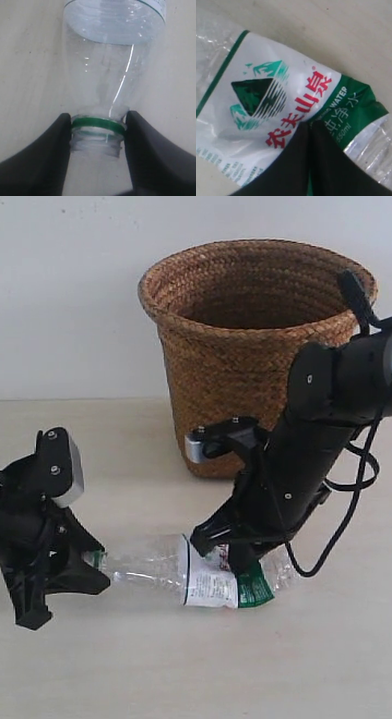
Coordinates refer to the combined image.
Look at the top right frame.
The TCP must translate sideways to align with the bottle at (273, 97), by 1.8 cm left.
